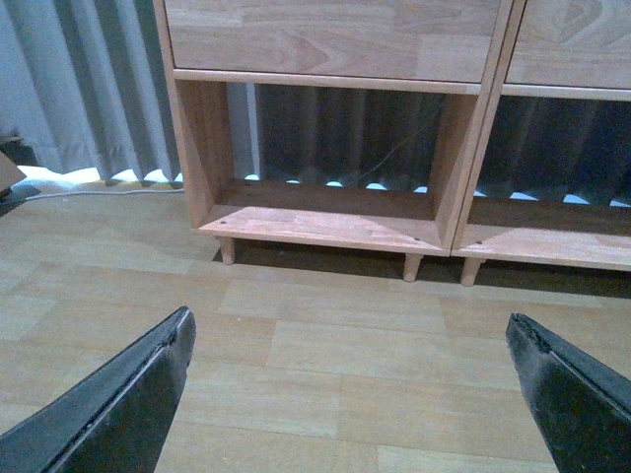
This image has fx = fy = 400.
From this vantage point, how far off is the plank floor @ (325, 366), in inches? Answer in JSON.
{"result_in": 30.7}

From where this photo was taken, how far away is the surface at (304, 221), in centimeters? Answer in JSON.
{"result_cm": 100.4}

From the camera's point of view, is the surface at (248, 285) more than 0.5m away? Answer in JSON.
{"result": true}

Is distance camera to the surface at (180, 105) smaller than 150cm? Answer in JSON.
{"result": true}

